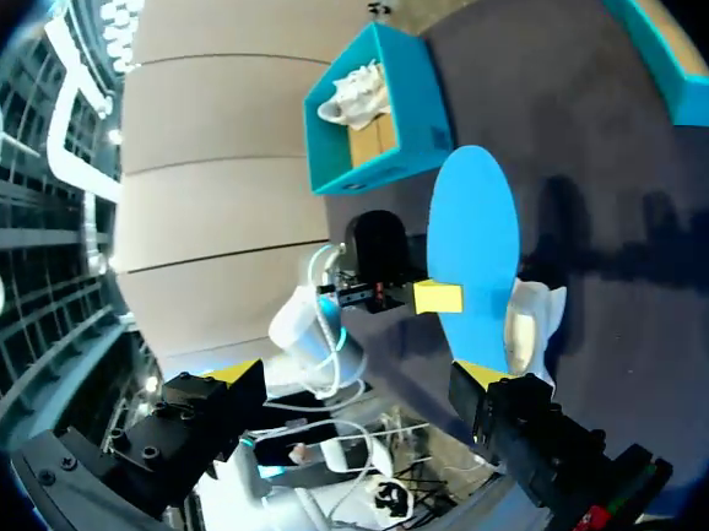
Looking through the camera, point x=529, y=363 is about 26.0 centimeters away.
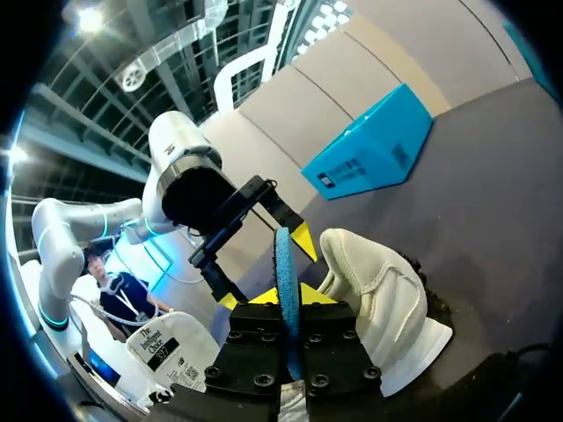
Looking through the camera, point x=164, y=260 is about 150.5 centimeters away.
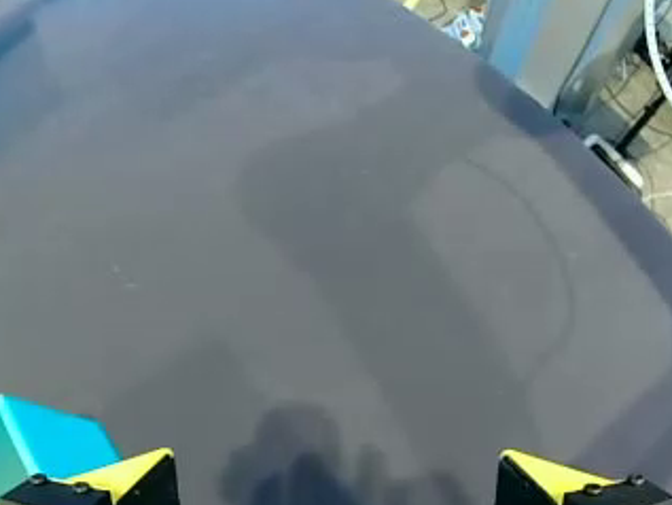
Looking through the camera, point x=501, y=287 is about 42.3 centimeters away.
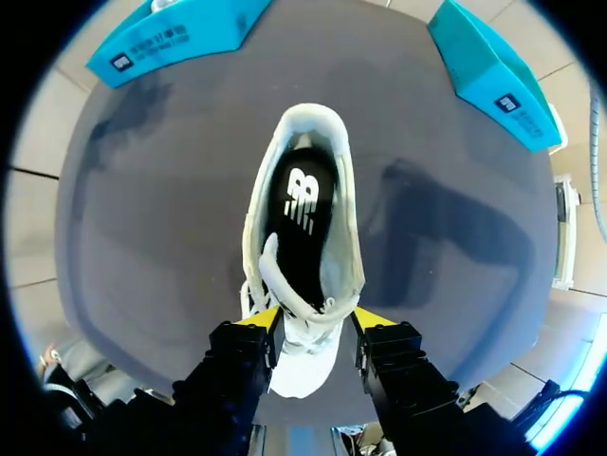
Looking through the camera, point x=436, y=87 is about 24.2 centimeters away.
